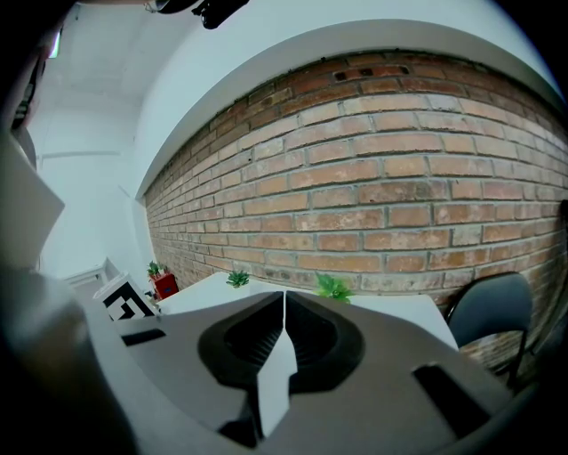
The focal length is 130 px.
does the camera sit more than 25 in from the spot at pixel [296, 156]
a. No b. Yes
a
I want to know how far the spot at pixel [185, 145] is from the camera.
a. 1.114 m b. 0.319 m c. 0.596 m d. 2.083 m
c
